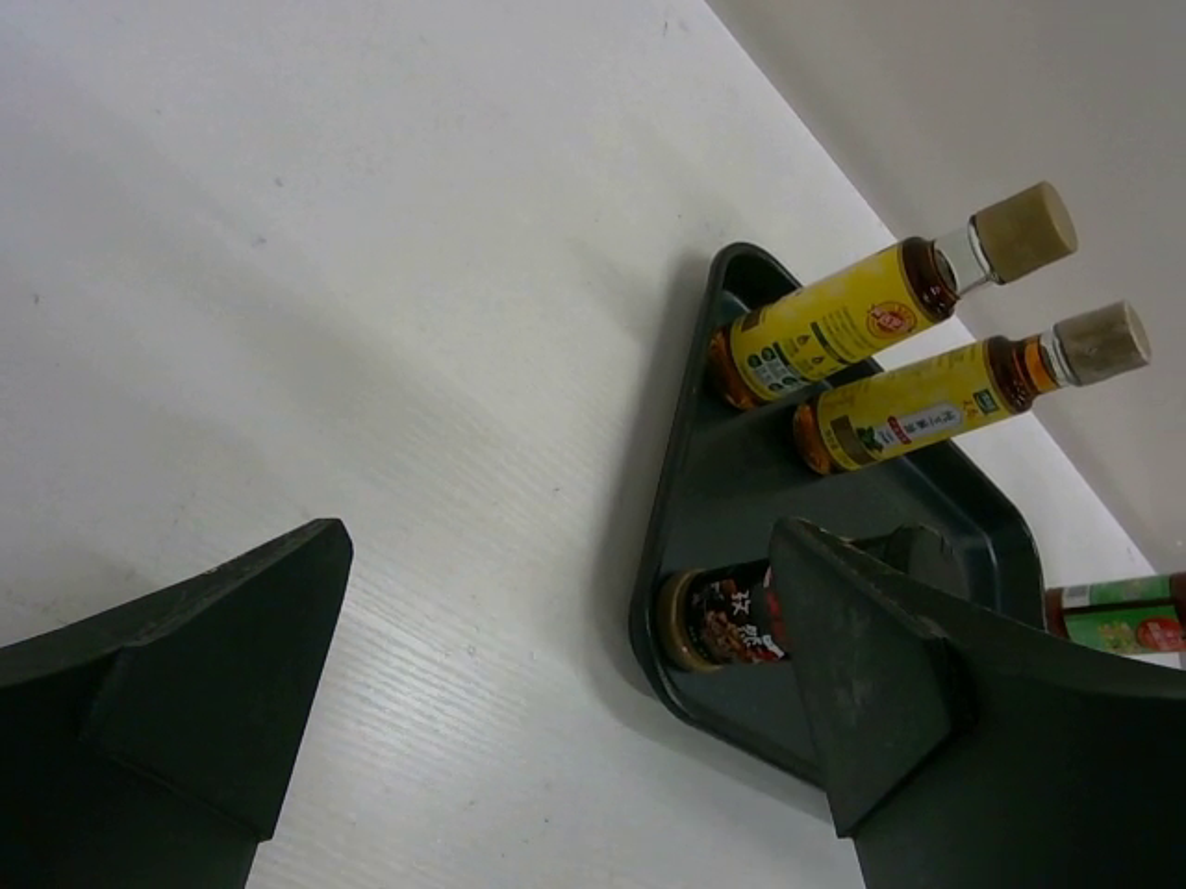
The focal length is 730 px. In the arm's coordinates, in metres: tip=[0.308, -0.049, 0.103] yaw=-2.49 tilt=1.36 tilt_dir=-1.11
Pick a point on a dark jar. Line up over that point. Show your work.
Dark jar: at (727, 617)
Where the gripper would land: (365, 605)
Gap right in the image ≈ 0.121 m
Gap up in the image ≈ 0.006 m
Image right, in the arm's axes = (cos(yaw), sin(yaw)) = (cos(-2.49), sin(-2.49)) = (-0.795, -0.606)
Image up, in the arm's axes = (-sin(yaw), cos(yaw)) = (0.606, -0.795)
Move = gap right · image right + gap up · image up = 0.121 · (-0.795, -0.606) + 0.006 · (0.606, -0.795) = (-0.093, -0.078) m
Target = tip + move = (0.308, -0.049) + (-0.093, -0.078) = (0.215, -0.127) m
Distance to move = √((-0.093)² + (-0.078)²) = 0.121 m
Lined up before the move (within 0.02 m)? 0.121 ≥ 0.02, so no
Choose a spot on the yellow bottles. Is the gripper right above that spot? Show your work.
Yellow bottles: at (834, 321)
Where the gripper would land: (365, 605)
Gap right in the image ≈ 0.156 m
Gap up in the image ≈ 0.126 m
Image right, in the arm's axes = (cos(yaw), sin(yaw)) = (cos(-2.49), sin(-2.49)) = (-0.795, -0.606)
Image up, in the arm's axes = (-sin(yaw), cos(yaw)) = (0.606, -0.795)
Move = gap right · image right + gap up · image up = 0.156 · (-0.795, -0.606) + 0.126 · (0.606, -0.795) = (-0.048, -0.195) m
Target = tip + move = (0.308, -0.049) + (-0.048, -0.195) = (0.260, -0.244) m
Distance to move = √((-0.048)² + (-0.195)²) = 0.201 m
Lined up (within 0.02 m)? 0.201 ≥ 0.02, so no
